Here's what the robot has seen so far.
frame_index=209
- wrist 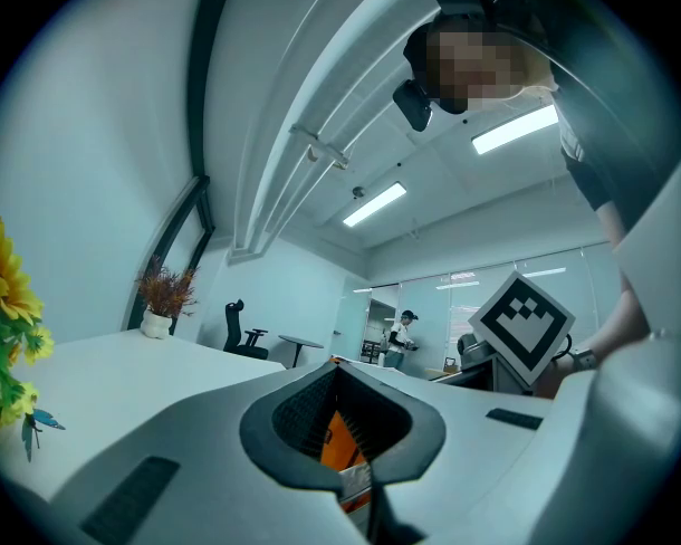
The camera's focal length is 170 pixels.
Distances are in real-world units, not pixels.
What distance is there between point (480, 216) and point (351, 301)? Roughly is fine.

338 centimeters

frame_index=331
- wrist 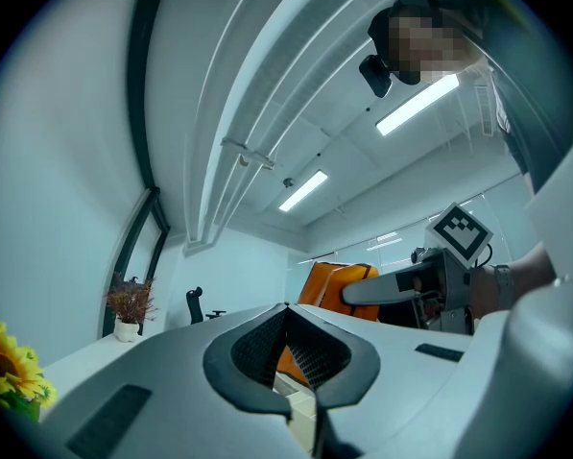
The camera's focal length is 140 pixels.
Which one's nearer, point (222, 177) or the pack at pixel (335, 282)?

the pack at pixel (335, 282)

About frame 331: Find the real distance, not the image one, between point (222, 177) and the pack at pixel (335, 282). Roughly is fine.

141 centimeters

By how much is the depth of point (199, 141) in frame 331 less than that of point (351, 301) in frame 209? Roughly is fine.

320 centimeters

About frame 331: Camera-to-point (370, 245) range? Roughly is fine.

297 centimeters

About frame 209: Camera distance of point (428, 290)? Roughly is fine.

314 centimeters

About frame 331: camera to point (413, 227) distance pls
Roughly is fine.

228 centimeters

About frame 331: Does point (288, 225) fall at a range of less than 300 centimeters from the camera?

no

